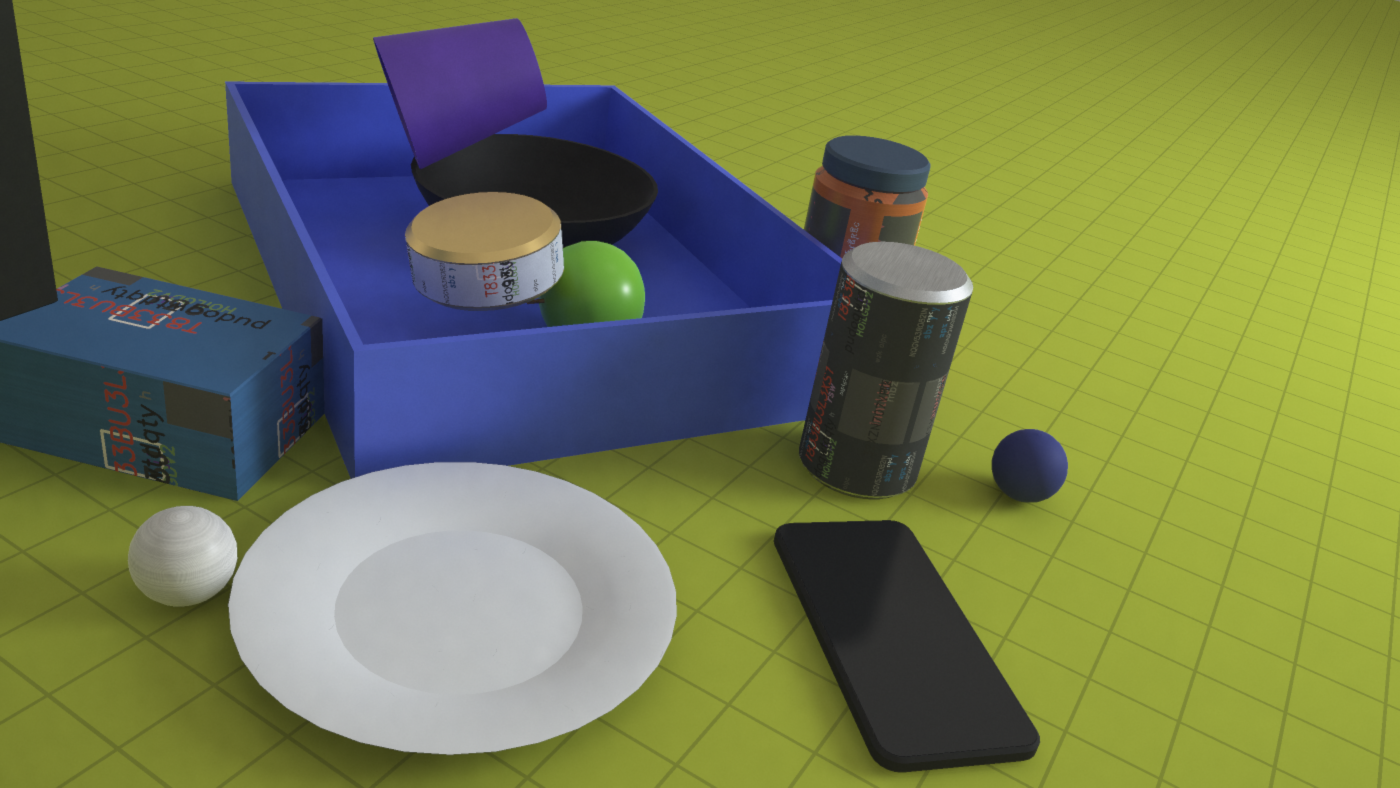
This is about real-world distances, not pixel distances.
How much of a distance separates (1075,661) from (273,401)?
1.271ft

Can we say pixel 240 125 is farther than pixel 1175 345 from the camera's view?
No

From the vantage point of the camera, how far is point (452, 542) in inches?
19.98

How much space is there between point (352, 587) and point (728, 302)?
1.216ft

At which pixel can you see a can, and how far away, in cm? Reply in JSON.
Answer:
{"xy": [485, 251], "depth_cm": 59.1}

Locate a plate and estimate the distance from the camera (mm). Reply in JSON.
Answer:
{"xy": [452, 608], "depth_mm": 471}

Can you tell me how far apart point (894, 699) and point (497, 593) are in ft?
0.564

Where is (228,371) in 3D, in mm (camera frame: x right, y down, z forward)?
(-211, -10, 503)

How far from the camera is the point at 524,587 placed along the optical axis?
0.489m

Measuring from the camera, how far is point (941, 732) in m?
0.445

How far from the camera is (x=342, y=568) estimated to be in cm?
48.0

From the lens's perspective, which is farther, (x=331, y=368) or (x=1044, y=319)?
(x=1044, y=319)

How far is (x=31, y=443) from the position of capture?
0.523 m

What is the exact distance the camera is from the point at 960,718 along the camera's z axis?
453 millimetres

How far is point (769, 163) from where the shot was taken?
1056mm

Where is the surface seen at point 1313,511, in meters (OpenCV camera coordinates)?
(0.355, 0.068, 0.651)

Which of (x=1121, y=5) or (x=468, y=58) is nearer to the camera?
(x=468, y=58)

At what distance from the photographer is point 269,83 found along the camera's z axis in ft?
2.641

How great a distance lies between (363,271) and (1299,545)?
582mm
